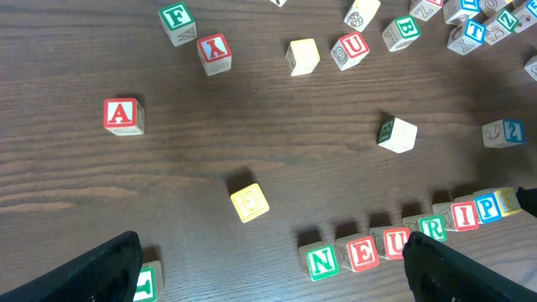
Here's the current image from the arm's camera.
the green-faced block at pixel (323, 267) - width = 29 mm
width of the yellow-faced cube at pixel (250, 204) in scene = 31 mm
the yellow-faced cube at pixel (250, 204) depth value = 271 mm
